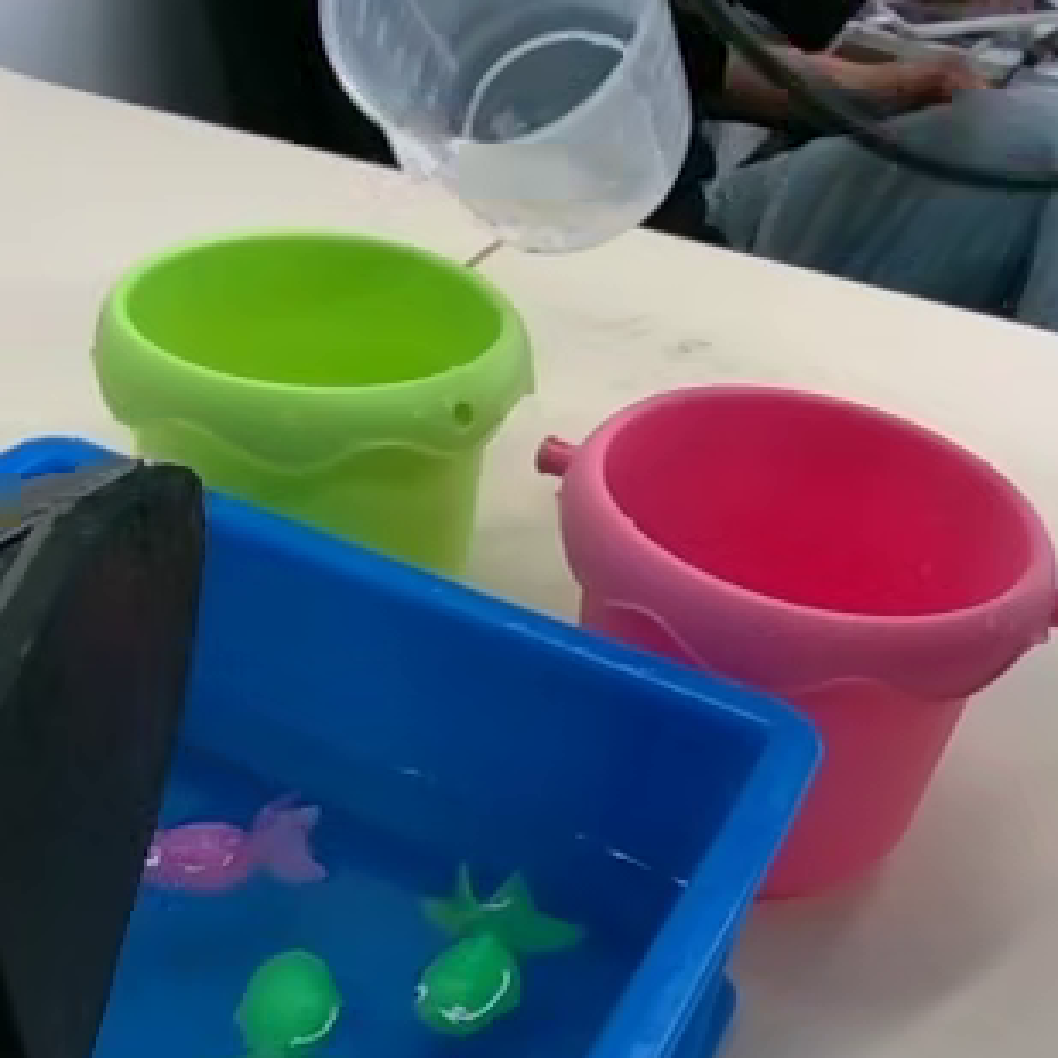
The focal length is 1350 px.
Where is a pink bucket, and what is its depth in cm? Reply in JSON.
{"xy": [799, 546], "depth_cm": 36.4}
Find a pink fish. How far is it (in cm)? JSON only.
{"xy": [200, 857], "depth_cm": 29.8}
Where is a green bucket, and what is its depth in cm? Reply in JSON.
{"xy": [320, 323], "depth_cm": 41.7}
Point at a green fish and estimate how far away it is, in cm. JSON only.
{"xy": [289, 1001], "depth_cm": 26.2}
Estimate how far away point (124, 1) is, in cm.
91.6
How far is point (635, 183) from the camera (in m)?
0.391
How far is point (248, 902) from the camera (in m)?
0.293
